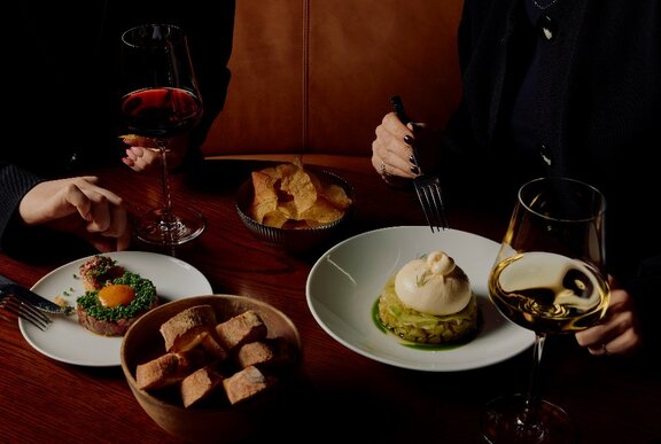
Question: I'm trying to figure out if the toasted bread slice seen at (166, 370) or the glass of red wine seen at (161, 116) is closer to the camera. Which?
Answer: toasted bread slice

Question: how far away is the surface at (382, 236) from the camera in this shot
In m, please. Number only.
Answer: 1.29

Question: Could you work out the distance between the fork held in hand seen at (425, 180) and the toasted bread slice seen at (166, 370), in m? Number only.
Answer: 0.44

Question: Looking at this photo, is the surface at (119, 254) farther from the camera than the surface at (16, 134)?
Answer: No.

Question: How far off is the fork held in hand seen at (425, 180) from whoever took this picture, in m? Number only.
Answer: 1.32

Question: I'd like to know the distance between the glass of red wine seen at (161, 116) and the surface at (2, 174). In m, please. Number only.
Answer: 0.21

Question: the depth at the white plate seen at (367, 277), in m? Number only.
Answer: 1.24

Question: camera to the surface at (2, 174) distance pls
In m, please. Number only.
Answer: 1.33

